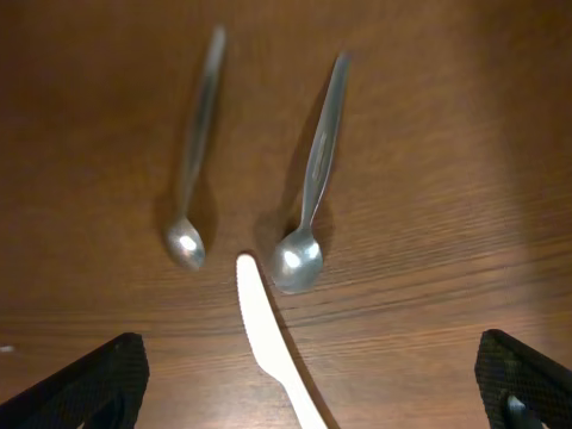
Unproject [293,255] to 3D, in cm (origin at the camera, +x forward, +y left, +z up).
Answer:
(21.1, -0.5, -2.2)

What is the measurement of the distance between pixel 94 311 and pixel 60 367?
0.06 meters

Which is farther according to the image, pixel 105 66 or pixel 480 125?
pixel 105 66

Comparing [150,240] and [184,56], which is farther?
[150,240]

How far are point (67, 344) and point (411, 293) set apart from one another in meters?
0.24

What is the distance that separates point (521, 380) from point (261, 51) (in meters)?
0.19

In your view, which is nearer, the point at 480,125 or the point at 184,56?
the point at 480,125

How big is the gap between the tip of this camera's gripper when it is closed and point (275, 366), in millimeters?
157

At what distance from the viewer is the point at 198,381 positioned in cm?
26.1

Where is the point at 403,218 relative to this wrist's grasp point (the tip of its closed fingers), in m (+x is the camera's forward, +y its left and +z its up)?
(0.106, -0.056, 0.032)

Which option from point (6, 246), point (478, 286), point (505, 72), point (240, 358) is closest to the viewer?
point (505, 72)

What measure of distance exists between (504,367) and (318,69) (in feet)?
0.54

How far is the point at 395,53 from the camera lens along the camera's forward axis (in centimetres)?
18.6

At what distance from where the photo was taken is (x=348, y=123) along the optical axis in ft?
0.65

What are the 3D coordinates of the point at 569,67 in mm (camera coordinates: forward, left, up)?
(165, -129, 67)

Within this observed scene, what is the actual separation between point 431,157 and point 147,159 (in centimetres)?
16.3

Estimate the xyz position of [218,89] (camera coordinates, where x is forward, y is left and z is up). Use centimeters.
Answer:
(21.6, 3.7, 6.8)

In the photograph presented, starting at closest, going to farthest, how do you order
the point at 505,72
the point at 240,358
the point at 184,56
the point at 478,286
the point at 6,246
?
the point at 505,72 < the point at 478,286 < the point at 184,56 < the point at 240,358 < the point at 6,246

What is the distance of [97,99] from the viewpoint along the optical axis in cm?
23.9

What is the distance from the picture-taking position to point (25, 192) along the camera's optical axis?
10.61 inches

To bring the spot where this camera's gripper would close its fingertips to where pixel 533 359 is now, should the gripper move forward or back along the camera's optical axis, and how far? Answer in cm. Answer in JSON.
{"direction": "back", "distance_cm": 2.3}

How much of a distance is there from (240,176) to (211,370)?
129 millimetres

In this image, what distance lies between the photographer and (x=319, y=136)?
0.20 m

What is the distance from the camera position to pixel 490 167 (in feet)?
0.60

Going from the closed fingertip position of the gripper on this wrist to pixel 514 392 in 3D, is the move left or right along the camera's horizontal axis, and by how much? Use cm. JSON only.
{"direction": "right", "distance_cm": 4.1}

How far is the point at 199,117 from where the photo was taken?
0.730 feet

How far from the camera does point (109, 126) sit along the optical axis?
24.1 cm
